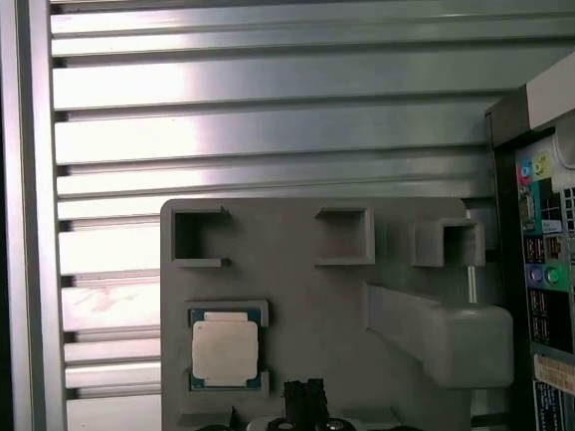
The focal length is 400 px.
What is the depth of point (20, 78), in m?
0.28
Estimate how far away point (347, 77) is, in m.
0.29
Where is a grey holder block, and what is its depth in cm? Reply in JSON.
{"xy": [449, 234], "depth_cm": 26.5}
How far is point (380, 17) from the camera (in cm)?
29.2
